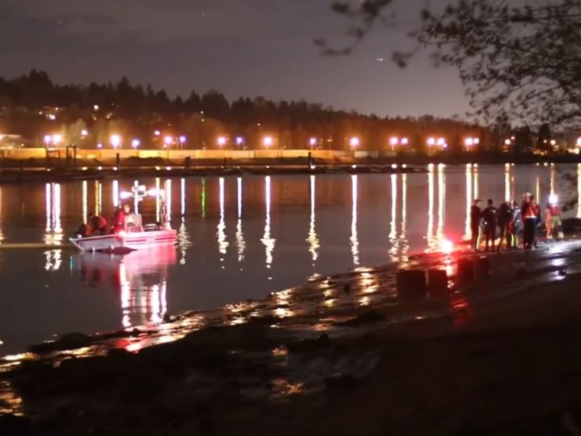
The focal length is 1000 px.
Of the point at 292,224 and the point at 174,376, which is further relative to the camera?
the point at 292,224

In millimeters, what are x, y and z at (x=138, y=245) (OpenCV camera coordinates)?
(-5823, 1054, 38125)

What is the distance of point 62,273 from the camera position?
102ft

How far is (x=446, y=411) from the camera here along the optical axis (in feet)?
31.6

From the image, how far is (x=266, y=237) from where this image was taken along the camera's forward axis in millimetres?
44334

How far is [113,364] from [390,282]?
38.3ft

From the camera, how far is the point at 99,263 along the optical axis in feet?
112

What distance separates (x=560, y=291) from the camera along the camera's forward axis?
17.4 m

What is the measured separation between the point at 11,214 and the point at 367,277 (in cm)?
3720

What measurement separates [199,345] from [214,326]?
3556mm

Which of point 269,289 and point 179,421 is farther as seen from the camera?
point 269,289

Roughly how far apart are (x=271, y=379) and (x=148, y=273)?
745 inches

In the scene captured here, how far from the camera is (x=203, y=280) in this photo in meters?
29.0

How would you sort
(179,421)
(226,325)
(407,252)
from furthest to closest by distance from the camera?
(407,252), (226,325), (179,421)

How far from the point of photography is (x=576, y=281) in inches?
741

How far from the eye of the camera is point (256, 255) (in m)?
36.4

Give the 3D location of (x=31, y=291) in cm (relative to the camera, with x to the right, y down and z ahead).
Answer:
(-700, 199, 2697)

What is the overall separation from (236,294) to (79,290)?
15.2ft

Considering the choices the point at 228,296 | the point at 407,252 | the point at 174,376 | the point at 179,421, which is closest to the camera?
the point at 179,421

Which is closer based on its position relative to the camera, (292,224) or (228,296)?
(228,296)

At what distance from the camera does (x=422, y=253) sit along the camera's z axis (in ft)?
115

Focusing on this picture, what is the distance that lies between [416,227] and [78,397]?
124ft

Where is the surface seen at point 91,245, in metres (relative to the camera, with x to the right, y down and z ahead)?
(-7.43, 1.03, 37.23)
